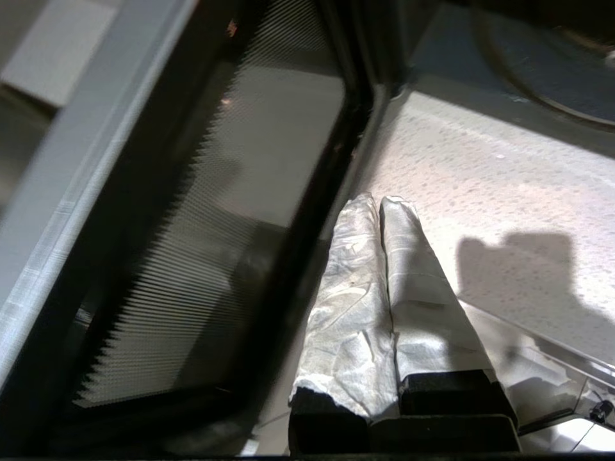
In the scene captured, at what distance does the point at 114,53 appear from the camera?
172mm

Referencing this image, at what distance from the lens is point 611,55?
0.332 metres

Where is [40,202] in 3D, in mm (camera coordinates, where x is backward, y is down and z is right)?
(-165, -11, -101)

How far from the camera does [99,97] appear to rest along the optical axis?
17.0 centimetres

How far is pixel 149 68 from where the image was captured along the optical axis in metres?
0.169

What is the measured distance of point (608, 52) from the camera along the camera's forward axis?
0.333 meters

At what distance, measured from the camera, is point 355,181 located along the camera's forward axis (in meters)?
0.401

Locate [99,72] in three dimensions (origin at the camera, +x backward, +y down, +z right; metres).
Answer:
(-0.172, -0.063, -0.082)

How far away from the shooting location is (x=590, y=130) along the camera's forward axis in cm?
33.5

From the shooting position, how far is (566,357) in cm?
32.2

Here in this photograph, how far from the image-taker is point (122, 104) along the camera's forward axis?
168 mm

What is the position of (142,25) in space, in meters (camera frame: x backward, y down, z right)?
(-0.172, -0.082, -0.066)
